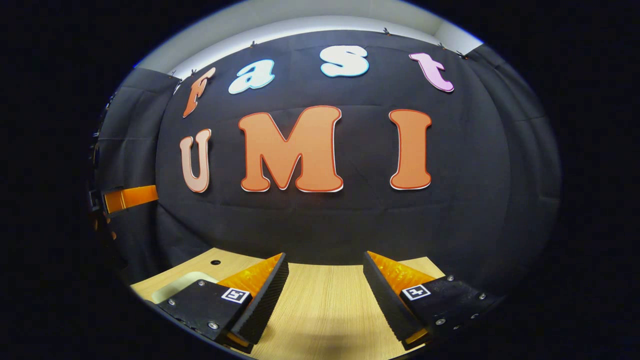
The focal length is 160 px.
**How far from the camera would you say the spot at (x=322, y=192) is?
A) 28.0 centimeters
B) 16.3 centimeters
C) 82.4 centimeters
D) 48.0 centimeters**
D

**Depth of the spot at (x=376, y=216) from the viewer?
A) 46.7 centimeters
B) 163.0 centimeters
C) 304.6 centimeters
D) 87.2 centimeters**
A

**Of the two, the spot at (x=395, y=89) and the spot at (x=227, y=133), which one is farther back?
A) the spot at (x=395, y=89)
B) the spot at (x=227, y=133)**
B

